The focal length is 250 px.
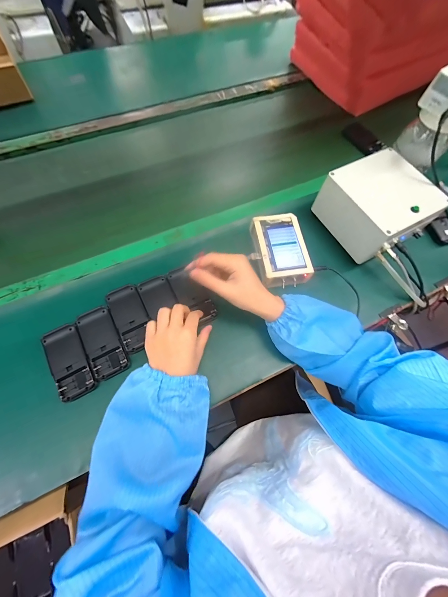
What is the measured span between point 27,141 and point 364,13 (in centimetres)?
80.7

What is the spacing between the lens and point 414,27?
19.12 inches

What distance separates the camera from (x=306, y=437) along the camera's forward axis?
333 mm

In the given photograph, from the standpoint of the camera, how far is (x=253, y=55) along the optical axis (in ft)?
3.037

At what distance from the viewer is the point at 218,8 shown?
823mm

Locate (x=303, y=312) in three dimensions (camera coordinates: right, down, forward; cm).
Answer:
(12.1, 2.0, 37.2)

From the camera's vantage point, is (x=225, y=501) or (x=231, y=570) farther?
(x=225, y=501)

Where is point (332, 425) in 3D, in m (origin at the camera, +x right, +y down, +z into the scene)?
(0.134, 0.158, 0.305)

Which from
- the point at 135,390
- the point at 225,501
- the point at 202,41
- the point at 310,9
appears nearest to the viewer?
the point at 225,501

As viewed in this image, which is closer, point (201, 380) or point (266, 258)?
point (201, 380)

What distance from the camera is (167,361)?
344 millimetres

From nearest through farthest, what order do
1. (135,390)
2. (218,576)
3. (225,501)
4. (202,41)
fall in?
(218,576), (225,501), (135,390), (202,41)

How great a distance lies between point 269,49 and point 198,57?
323 mm

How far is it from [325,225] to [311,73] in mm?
538

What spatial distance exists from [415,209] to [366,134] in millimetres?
376

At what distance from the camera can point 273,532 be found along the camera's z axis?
0.234m

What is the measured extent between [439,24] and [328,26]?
0.791 ft

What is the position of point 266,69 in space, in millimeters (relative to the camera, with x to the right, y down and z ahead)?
(143, -779, 835)

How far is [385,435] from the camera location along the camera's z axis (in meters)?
0.265

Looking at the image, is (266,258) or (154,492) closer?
(154,492)

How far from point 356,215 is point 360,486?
15.96 inches

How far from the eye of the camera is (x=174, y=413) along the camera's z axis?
0.320 meters

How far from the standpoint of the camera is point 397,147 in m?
0.489
